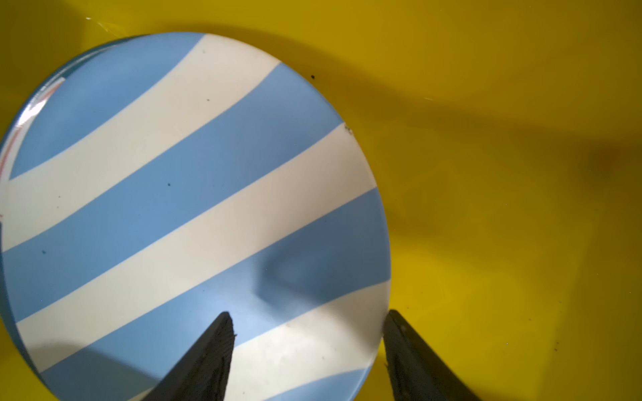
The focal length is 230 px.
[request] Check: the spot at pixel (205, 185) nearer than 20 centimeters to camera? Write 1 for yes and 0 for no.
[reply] 1
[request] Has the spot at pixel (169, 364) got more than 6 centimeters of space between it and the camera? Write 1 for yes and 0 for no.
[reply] 1
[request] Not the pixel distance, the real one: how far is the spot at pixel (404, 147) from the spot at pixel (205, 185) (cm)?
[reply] 11.5 centimeters
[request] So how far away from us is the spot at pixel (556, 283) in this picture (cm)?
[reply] 13.6 centimeters
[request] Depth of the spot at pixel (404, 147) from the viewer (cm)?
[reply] 13.8 centimeters
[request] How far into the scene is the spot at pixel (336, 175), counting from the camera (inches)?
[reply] 3.8 inches
